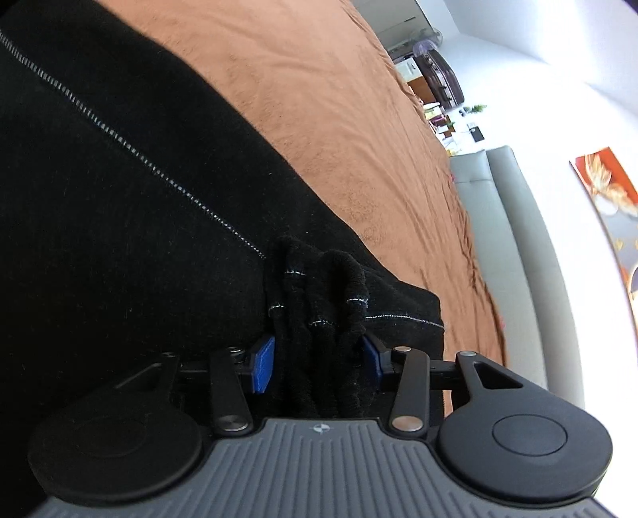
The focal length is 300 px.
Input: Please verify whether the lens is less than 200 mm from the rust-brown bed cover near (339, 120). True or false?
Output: false
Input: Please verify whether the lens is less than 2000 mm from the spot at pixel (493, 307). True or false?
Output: true
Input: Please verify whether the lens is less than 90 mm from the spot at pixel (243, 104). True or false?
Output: false
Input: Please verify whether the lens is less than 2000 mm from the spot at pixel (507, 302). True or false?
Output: true
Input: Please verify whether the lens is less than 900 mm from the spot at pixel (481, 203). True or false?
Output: false
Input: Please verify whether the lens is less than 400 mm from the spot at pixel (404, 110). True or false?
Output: false
